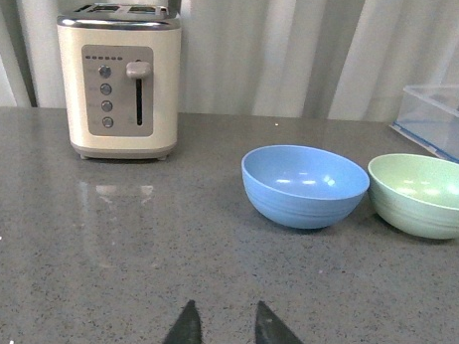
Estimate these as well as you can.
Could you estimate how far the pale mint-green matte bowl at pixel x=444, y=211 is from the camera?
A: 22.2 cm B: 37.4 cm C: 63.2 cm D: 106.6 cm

B

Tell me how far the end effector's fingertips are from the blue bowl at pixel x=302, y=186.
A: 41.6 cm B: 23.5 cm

A

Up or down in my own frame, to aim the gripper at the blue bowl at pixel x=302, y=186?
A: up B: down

B

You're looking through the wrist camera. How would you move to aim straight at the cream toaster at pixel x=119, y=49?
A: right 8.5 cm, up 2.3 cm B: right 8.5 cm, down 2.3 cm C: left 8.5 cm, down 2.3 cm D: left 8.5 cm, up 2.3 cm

D

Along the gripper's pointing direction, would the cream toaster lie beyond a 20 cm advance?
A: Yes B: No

A

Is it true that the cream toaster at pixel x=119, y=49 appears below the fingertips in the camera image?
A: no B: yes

A

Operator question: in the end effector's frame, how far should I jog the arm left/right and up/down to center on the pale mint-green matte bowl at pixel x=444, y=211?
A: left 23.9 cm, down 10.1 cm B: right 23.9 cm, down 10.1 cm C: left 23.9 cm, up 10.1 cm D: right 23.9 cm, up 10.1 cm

B

